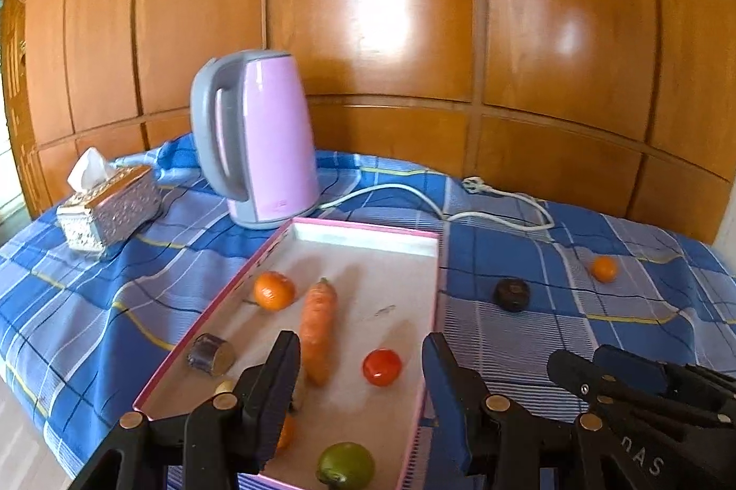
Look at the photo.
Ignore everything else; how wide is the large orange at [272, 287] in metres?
About 0.039 m

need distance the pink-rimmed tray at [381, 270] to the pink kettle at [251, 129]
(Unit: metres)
About 0.232 m

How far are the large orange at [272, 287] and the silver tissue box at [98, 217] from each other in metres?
About 0.317 m

